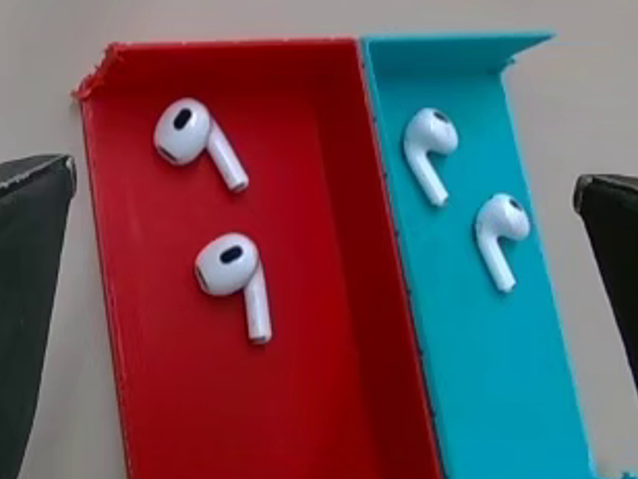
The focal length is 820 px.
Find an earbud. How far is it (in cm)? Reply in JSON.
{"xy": [187, 131], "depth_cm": 22.0}
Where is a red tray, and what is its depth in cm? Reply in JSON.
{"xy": [311, 419], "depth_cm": 22.4}
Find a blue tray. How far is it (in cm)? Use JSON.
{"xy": [469, 328], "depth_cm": 25.0}
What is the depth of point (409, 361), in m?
0.21
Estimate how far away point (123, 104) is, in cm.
22.6
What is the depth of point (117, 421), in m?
0.21
